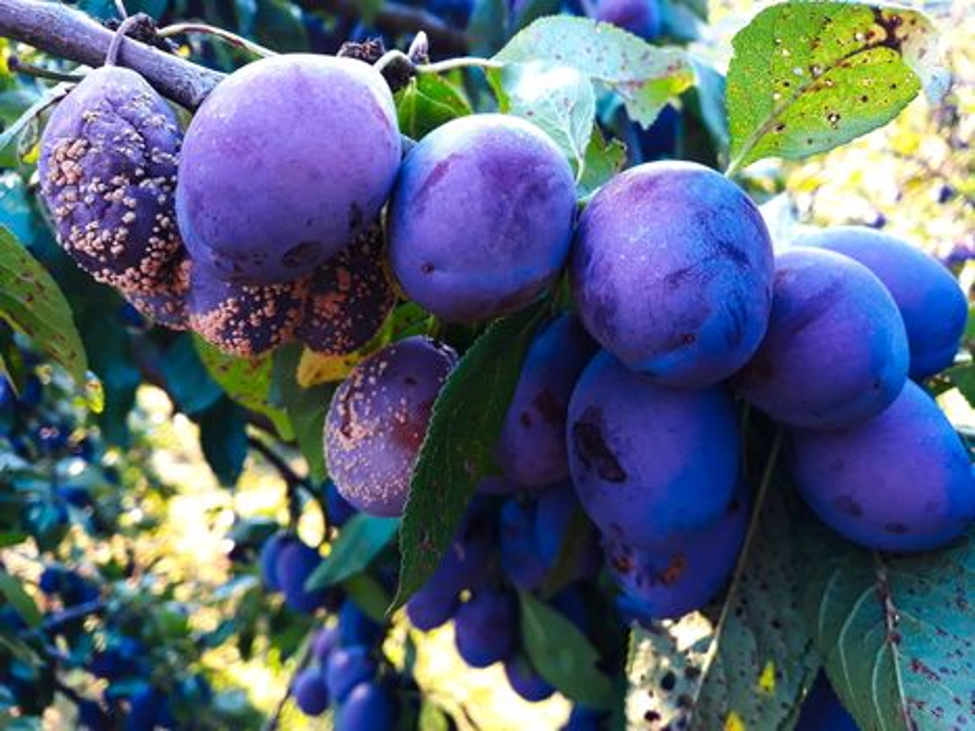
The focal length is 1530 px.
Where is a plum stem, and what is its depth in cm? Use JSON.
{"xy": [218, 34], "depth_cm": 28.1}
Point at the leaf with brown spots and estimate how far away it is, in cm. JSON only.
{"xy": [460, 443], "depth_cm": 27.6}
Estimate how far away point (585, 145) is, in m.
0.30
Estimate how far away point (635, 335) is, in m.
0.25
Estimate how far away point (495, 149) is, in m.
0.25
